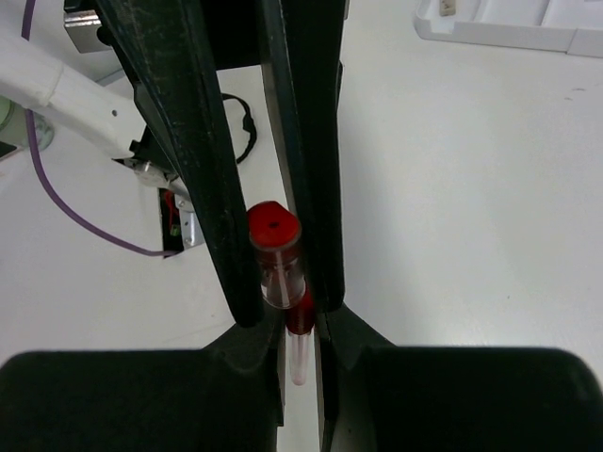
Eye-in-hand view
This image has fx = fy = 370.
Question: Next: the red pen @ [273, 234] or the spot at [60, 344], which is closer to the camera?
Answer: The red pen @ [273, 234].

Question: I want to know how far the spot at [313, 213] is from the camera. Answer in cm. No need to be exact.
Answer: 7 centimeters.

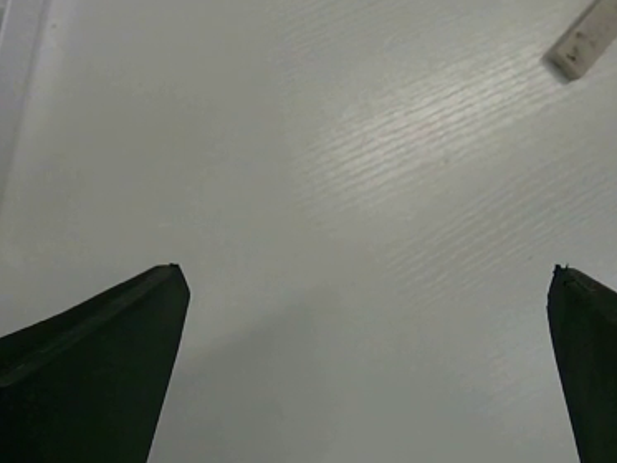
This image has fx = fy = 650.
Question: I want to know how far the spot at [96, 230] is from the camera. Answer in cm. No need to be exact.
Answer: 32 centimeters.

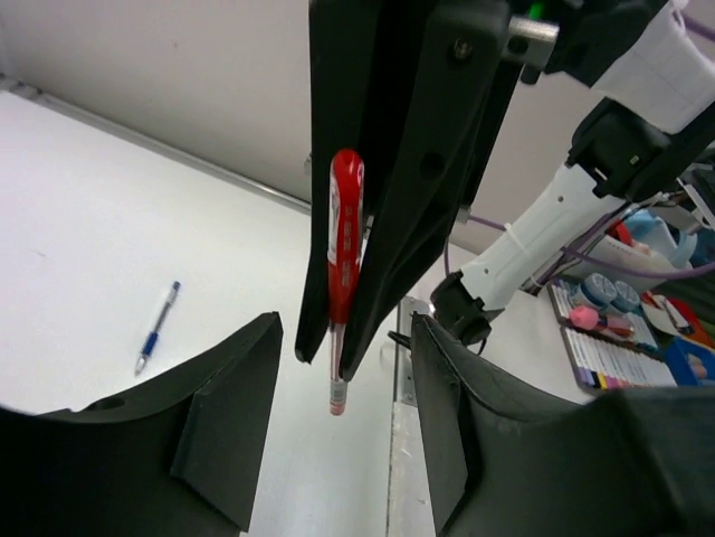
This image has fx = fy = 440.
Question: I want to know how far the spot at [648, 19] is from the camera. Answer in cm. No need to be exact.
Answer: 24 centimeters.

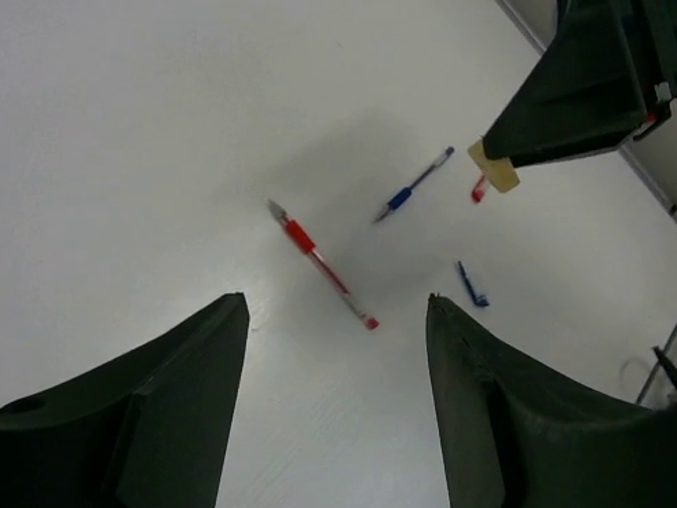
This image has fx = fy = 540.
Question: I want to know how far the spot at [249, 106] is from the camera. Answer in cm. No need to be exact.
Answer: 48 centimeters.

